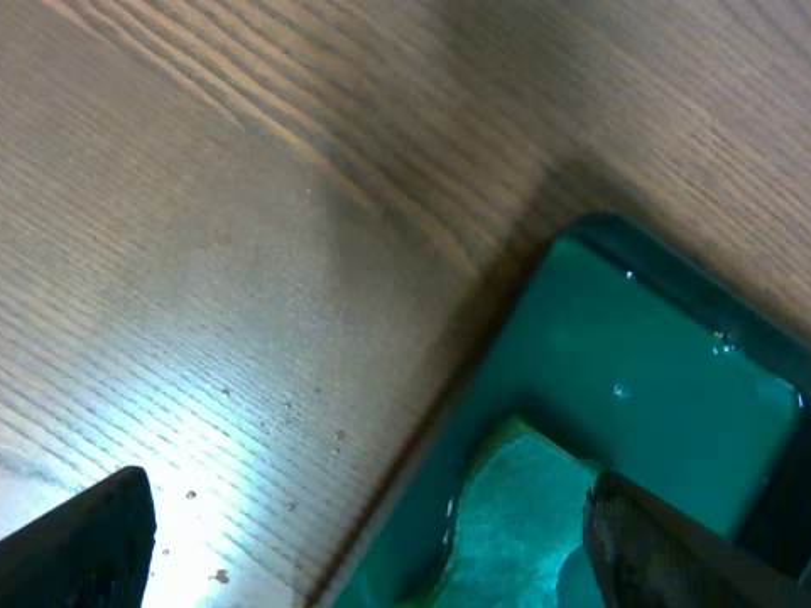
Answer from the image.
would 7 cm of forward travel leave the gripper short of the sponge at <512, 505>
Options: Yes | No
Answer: Yes
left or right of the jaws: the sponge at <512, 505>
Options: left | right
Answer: right
